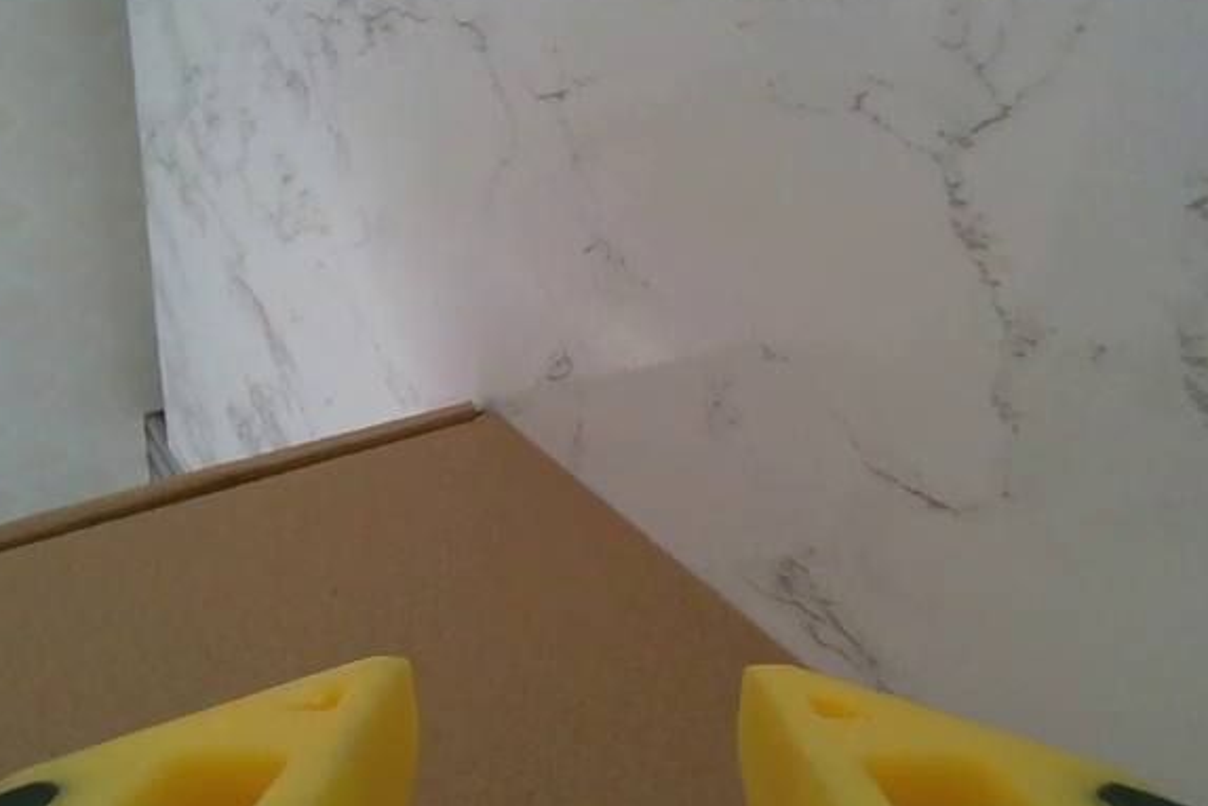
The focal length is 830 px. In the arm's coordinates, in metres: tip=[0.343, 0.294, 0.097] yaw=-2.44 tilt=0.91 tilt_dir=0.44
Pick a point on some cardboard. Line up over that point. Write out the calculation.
Cardboard: at (431, 541)
Spot straight below the gripper: (955, 519)
Gap right in the image ~ -0.104 m
Gap up in the image ~ -0.027 m
Image right, in the arm's axes = (cos(yaw), sin(yaw)) = (cos(-2.44), sin(-2.44)) = (-0.764, -0.645)
Image up, in the arm's axes = (-sin(yaw), cos(yaw)) = (0.645, -0.764)
Move = gap right * image right + gap up * image up = -0.104 * (-0.764, -0.645) + (-0.027) * (0.645, -0.764) = (0.062, 0.088) m
New position = tip + move = (0.343, 0.294) + (0.062, 0.088) = (0.405, 0.382) m
Distance to move = sqrt(0.062**2 + 0.088**2) = 0.108 m
Lined up before the move (within 0.02 m)? 0.108 >= 0.02, so no
